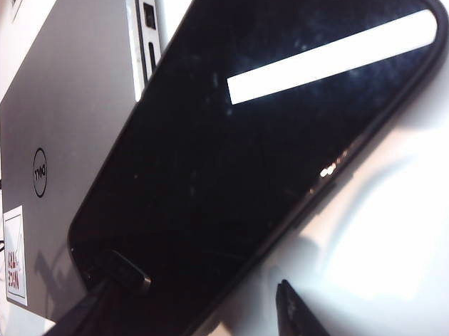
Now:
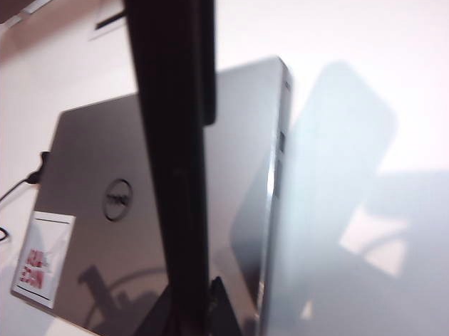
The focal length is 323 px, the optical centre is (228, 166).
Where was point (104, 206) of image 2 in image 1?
[34, 184]
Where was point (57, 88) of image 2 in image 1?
[6, 86]
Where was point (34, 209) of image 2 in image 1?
[3, 212]
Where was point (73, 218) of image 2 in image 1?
[21, 207]
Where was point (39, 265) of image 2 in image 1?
[14, 265]
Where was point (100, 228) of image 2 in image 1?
[36, 209]
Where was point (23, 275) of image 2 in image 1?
[9, 280]
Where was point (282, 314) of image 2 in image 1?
hidden
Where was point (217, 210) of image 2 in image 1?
[101, 139]
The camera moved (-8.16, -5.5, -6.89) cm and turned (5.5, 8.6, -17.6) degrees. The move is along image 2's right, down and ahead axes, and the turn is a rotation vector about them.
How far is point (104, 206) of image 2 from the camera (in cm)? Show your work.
Same point in image 1: (34, 184)
Lens distortion: small
Corrected for the turn = (34, 184) rotated by (-5.5, -8.6, 17.6) degrees = (-39, 144)
Parallax in x = -39 - 104 = -143 px
Pixels from centre = -39 - 228 = -267 px
Depth = (focal length * move right - pixels from centre * move ahead) / parallax = (323 * (-8.16) - (-267) * (-6.89)) / (-143) = (-2635.68 - 1839.63) / (-143) = -4475.31 / (-143) = 31.3 cm
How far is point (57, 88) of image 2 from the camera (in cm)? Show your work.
Same point in image 1: (6, 86)
Lens distortion: small
Corrected for the turn = (6, 86) rotated by (-5.5, -8.6, 17.6) degrees = (-30, 35)
Parallax in x = -30 - 57 = -87 px
Pixels from centre = -30 - 228 = -258 px
Depth = (focal length * move right - pixels from centre * move ahead) / parallax = (323 * (-8.16) - (-258) * (-6.89)) / (-87) = (-2635.68 - 1777.62) / (-87) = -4413.3 / (-87) = 50.7 cm
